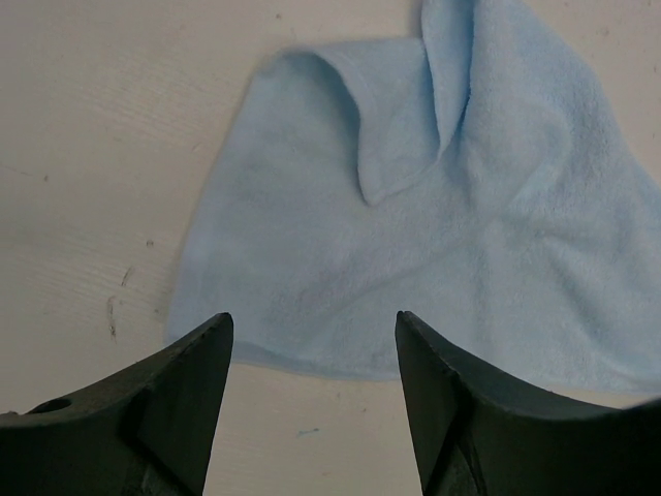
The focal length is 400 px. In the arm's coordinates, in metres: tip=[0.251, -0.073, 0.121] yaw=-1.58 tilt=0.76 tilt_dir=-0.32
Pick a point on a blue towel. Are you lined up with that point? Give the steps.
Blue towel: at (448, 176)
Spot straight below the gripper: (272, 268)
Error right in the image ≈ 0.124 m
Error up in the image ≈ 0.060 m
Image right, in the arm's axes = (cos(yaw), sin(yaw)) = (cos(-1.58), sin(-1.58)) = (-0.009, -1.000)
Image up, in the arm's axes = (-sin(yaw), cos(yaw)) = (1.000, -0.009)
Move = error right × image right + error up × image up = 0.124 × (-0.009, -1.000) + 0.060 × (1.000, -0.009) = (0.059, -0.125) m
New position = tip + move = (0.251, -0.073) + (0.059, -0.125) = (0.310, -0.198) m
Length of the move = √(0.059² + (-0.125)²) = 0.138 m
Lined up (within 0.02 m)? 0.138 ≥ 0.02, so no
